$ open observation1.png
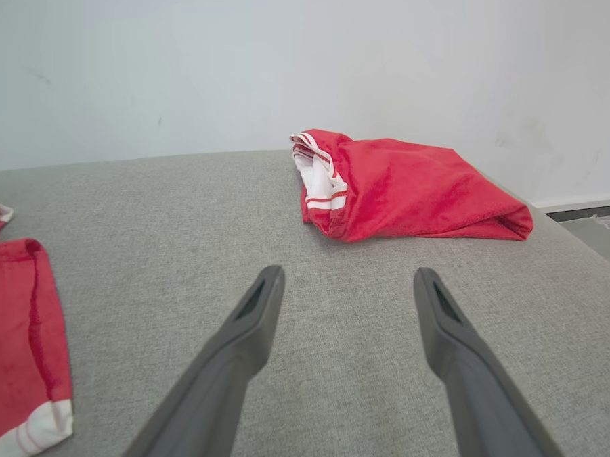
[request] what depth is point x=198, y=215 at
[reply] 302 mm
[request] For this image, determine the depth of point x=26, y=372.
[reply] 186 mm
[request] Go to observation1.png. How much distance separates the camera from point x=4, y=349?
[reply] 196 mm
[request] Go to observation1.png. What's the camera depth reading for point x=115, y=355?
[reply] 200 mm
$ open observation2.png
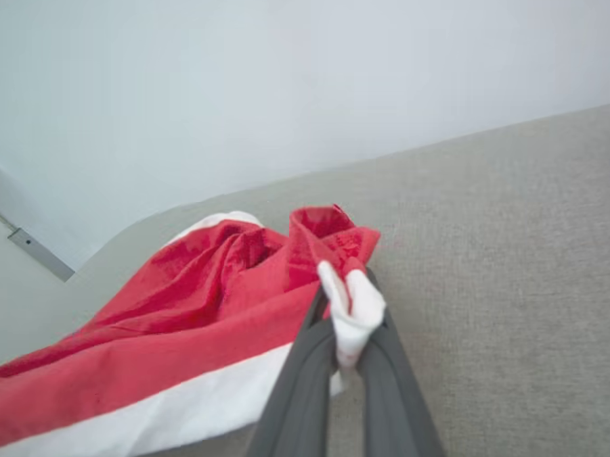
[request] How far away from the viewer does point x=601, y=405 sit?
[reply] 131 mm
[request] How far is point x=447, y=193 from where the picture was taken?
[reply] 278 mm
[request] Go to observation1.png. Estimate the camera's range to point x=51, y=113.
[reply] 599 mm
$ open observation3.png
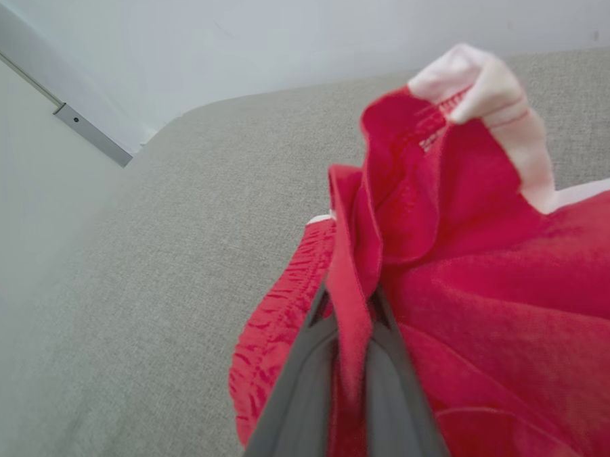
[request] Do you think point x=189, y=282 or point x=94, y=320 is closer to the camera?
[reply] point x=189, y=282
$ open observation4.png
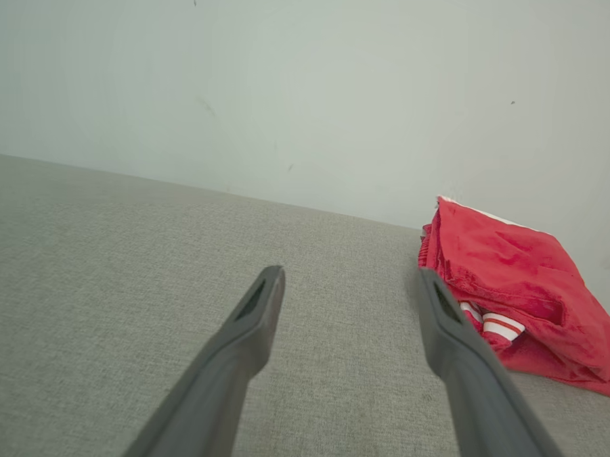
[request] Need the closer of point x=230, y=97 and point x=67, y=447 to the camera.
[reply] point x=67, y=447
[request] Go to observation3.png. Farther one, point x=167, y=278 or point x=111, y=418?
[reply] point x=167, y=278
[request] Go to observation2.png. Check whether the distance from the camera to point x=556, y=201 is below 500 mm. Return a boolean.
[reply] true
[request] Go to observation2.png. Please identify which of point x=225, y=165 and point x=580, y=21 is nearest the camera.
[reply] point x=580, y=21
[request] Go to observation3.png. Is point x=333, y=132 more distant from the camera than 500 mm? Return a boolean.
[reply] false
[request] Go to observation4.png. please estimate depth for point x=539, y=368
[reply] 237 mm
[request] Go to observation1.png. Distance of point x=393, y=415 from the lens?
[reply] 165 mm
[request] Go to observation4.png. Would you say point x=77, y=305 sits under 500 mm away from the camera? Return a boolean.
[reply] true
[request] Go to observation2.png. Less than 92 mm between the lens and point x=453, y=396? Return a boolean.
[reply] false
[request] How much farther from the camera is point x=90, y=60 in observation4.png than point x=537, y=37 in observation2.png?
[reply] 217 mm
